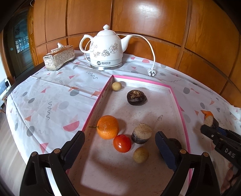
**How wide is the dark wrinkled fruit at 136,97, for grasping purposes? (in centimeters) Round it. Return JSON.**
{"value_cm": 4}

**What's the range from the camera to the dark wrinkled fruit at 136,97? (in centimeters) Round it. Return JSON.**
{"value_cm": 21}

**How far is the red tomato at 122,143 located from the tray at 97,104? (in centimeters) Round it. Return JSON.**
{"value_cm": 10}

